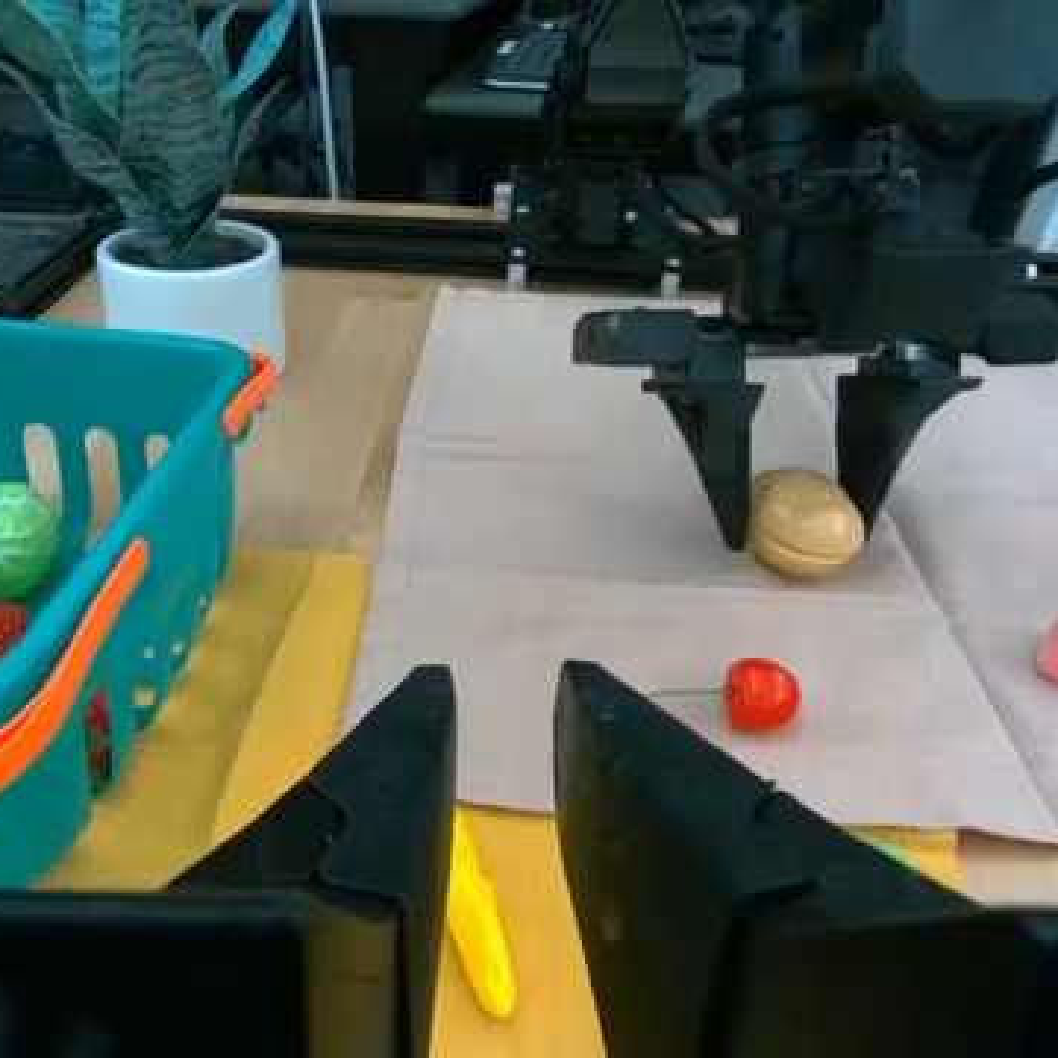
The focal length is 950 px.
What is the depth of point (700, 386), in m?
0.36
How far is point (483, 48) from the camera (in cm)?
100.1
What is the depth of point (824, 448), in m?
0.49
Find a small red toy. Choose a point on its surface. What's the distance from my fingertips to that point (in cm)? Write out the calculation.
Where the fingertips would meet: at (499, 704), depth: about 11.0 cm
Small red toy: at (765, 689), depth: about 31.5 cm
Ahead = object depth - fingertip depth = 31.5 - 11.0 = 20.5 cm
Right of the fingertips: about 10.8 cm
Down from the fingertips: about 3.1 cm
Total distance = sqrt(ahead^2 + right^2 + down^2) = sqrt(20.5^2 + 10.8^2 + 3.1^2) = 23.4 cm
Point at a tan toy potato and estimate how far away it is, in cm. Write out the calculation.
Pixel: (803, 515)
Opposite edges: (750, 524), (862, 524)
Span in pixels = 862 - 750 = 112 px
Real span: about 4.2 cm
Distance = focal length * real span / span in pixels = 950 * 4.2 / 112 = 35.6 cm
